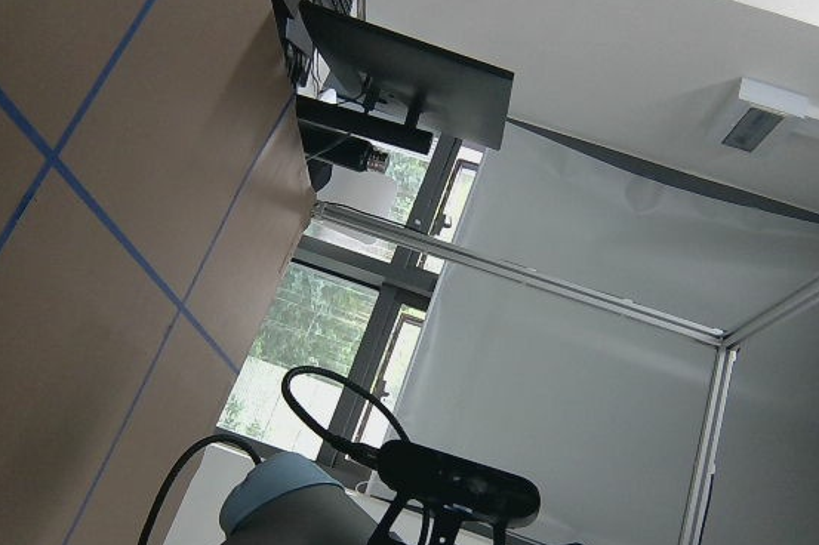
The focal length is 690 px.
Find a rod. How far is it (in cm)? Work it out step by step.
Pixel: (347, 216)
Edges: (314, 207), (722, 339)
Size in pixels = √((722 - 314)² + (339 - 207)²) = 429 px
Physical size ≈ 88.3 cm
Depth = focal length · physical size / size in pixels = 690 · 88.3 / 429 = 142.0 cm
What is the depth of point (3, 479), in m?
0.699
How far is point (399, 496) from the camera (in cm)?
38.9
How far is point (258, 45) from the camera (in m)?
0.943
